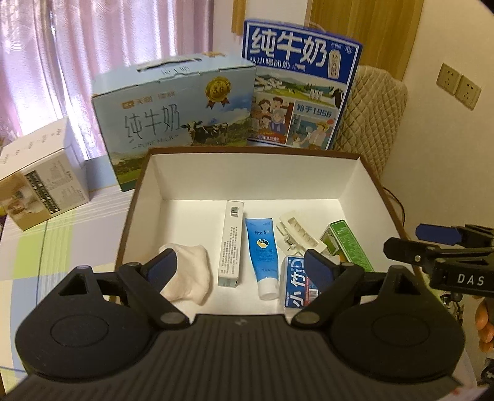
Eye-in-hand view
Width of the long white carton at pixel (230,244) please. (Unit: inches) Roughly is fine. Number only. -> 1
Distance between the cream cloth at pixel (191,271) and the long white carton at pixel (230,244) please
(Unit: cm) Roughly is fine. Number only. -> 6
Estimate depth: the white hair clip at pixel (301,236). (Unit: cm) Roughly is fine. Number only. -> 34
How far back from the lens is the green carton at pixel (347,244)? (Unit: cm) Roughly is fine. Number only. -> 30
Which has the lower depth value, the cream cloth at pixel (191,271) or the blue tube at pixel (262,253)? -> cream cloth
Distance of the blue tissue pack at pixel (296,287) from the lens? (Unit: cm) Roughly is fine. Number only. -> 28
